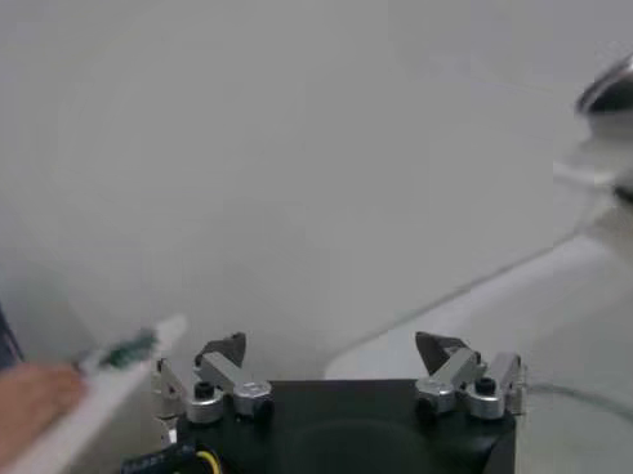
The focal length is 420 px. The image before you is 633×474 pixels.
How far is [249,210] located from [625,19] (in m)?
0.562

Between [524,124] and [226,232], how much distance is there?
46.2 centimetres

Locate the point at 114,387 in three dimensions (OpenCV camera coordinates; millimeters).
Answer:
(-202, 150, 416)

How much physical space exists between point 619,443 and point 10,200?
0.851m

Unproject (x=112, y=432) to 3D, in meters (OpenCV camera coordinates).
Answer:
(-0.294, 0.281, 0.598)

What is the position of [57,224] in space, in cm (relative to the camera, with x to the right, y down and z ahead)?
(-43.1, -2.0, 69.2)

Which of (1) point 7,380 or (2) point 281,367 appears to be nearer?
(1) point 7,380

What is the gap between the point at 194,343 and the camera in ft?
2.361

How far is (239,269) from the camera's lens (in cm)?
68.0

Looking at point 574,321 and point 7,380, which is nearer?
point 7,380

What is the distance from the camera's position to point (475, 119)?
0.595 m

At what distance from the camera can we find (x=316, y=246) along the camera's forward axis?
2.161ft

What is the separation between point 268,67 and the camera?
60.0 centimetres

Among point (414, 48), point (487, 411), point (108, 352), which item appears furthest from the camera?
point (414, 48)

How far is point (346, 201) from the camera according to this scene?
2.094 feet

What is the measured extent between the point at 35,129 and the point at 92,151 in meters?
0.097

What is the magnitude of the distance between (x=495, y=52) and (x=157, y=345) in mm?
575

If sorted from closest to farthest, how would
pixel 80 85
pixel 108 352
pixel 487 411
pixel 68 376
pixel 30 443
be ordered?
pixel 487 411 < pixel 30 443 < pixel 68 376 < pixel 108 352 < pixel 80 85

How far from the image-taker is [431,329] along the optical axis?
1.987ft

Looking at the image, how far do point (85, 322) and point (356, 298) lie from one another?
1.554 feet

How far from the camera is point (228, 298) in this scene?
69.3cm

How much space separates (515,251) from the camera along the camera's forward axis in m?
0.631

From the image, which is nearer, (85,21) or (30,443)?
(30,443)
